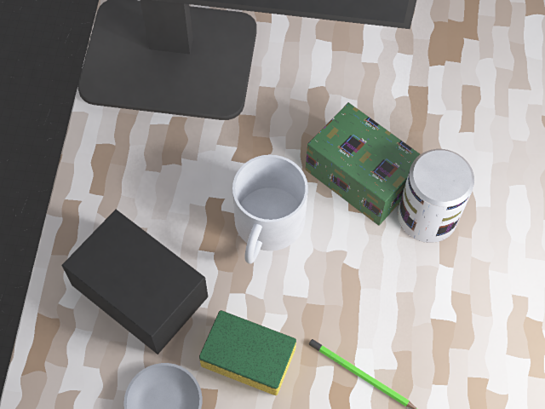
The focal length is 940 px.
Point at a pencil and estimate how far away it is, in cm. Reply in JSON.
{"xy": [361, 374], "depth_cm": 107.1}
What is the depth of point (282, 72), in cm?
125.7
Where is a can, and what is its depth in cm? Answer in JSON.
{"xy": [435, 195], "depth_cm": 105.6}
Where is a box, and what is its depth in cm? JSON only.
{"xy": [136, 280], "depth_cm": 105.6}
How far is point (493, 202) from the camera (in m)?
1.176
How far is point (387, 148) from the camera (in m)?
1.130
